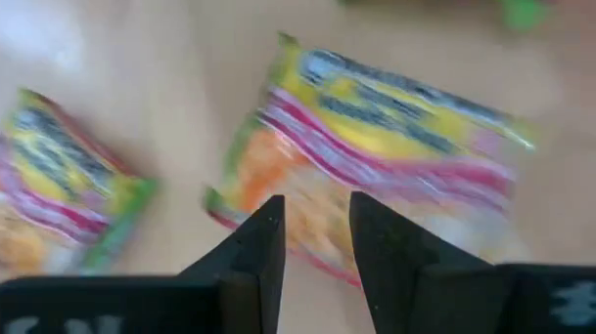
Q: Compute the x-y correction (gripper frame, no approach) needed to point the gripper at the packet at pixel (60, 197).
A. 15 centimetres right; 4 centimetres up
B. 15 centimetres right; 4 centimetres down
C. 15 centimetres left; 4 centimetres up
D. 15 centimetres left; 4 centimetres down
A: D. 15 centimetres left; 4 centimetres down
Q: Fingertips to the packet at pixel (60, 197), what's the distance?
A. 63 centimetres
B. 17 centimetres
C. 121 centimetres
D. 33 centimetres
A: B. 17 centimetres
